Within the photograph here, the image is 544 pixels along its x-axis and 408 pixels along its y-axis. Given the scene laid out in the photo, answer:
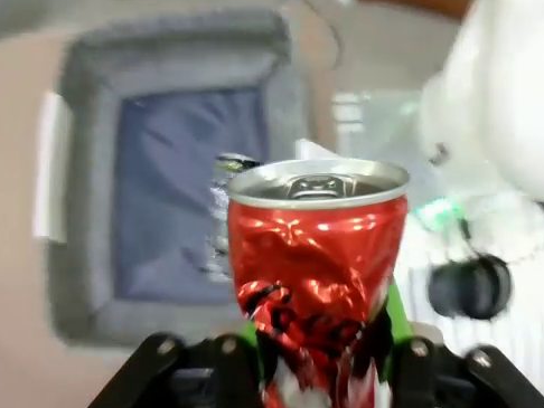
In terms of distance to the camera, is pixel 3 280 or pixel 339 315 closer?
pixel 339 315

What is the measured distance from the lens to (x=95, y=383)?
330mm

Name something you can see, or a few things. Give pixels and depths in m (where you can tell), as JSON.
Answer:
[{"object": "basket", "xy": [83, 150]}, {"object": "red can", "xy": [317, 263], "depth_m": 0.107}, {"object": "black can", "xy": [223, 212]}]

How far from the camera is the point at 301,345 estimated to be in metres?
0.114

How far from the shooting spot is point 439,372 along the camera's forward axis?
0.097 meters

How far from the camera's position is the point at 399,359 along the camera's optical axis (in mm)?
101

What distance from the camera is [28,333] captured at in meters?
0.339

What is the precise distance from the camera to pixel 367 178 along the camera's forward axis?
14.2 cm

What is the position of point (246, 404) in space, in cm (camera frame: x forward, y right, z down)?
(8.8, -0.7, 4.7)

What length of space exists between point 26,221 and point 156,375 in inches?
14.02

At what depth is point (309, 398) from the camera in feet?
0.385

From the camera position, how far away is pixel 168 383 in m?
0.104

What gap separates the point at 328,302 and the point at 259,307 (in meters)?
0.021

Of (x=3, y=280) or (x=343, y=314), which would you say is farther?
(x=3, y=280)

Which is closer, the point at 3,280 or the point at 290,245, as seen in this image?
the point at 290,245

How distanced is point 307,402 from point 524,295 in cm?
44.4

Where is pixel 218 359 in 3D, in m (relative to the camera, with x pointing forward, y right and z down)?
(0.105, -0.015, 0.042)

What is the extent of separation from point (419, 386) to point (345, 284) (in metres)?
0.034
